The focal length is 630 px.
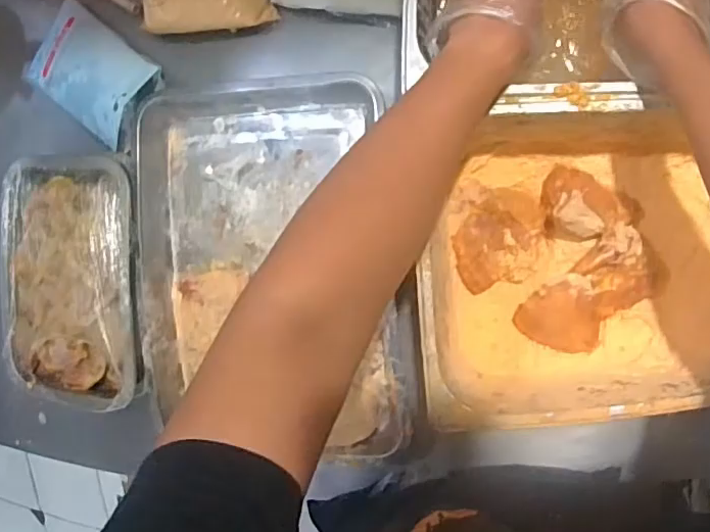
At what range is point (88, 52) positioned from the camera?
2.129 ft

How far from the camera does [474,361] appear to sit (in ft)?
2.001

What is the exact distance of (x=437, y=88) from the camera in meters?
0.417

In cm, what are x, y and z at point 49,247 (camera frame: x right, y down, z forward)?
(-35.8, -0.1, 66.9)

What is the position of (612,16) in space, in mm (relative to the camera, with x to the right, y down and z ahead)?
(200, -198, 440)

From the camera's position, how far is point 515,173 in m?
0.584

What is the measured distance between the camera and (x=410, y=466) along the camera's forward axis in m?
0.631

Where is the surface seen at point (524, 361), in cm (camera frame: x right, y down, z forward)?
(15.9, 9.5, 59.3)

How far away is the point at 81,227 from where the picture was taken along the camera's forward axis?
25.75 inches

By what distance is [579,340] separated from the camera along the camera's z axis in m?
0.564

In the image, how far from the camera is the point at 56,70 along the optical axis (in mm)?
685

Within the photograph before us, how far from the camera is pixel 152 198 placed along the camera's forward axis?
679 millimetres
